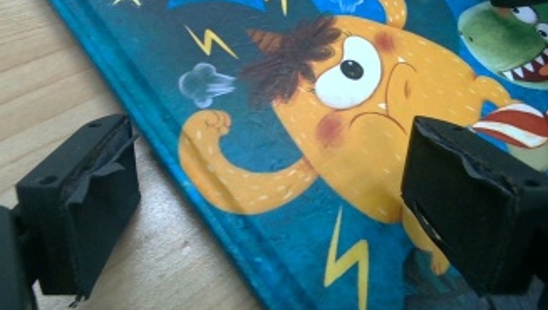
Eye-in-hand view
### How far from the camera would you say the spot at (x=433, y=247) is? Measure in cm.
The camera sees the spot at (x=433, y=247) at a depth of 9.8 cm.

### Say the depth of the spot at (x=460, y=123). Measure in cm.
In this image, the depth of the spot at (x=460, y=123) is roughly 12.8 cm.

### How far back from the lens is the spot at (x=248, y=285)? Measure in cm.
From the viewpoint of this photo, the spot at (x=248, y=285) is 9.4 cm away.

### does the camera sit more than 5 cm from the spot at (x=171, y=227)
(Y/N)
Y

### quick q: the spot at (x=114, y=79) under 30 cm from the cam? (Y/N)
Y

